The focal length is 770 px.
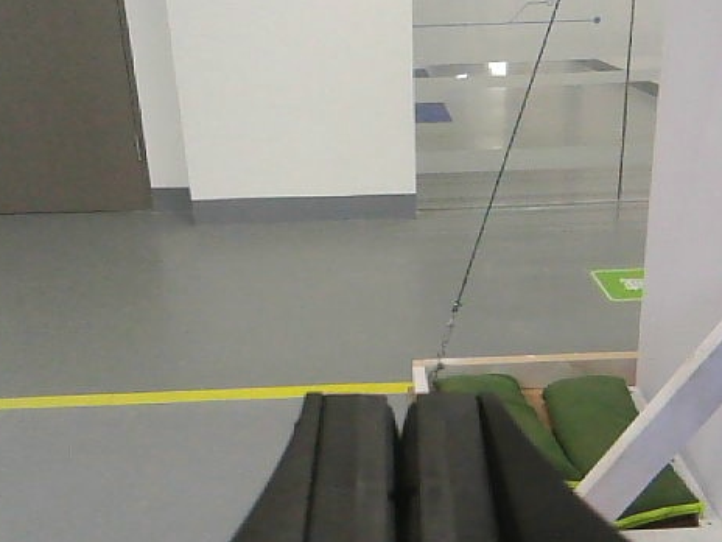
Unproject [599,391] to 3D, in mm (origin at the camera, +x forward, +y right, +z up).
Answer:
(1728, 539, -273)

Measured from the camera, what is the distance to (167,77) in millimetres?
3423

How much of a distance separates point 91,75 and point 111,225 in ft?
2.17

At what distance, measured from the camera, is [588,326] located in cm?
229.2

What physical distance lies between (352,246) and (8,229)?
5.137 feet

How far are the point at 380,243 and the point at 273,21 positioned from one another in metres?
1.01

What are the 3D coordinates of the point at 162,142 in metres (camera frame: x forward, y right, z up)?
(3.519, -0.897, 0.584)

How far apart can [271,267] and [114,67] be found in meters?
1.27

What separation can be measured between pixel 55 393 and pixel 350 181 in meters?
1.60

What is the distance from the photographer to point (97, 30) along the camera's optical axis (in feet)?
11.03

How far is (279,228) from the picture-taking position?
329.4 cm

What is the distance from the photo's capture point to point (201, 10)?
3.13 m

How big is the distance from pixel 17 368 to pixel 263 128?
1.46m

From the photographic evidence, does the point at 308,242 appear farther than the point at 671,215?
Yes

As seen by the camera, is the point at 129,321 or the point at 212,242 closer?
the point at 129,321

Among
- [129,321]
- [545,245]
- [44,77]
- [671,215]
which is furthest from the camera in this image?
[44,77]

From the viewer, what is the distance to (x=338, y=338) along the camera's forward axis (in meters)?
2.29

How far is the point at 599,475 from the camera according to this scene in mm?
1261

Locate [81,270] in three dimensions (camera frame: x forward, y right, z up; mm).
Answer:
(2937, -1040, 5)

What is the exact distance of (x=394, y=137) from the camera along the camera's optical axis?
127.79 inches

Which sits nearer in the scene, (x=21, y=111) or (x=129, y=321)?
(x=129, y=321)

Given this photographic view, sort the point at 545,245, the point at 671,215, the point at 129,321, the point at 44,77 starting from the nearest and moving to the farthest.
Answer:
the point at 671,215
the point at 129,321
the point at 545,245
the point at 44,77

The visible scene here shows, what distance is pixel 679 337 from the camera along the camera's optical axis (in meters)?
1.55
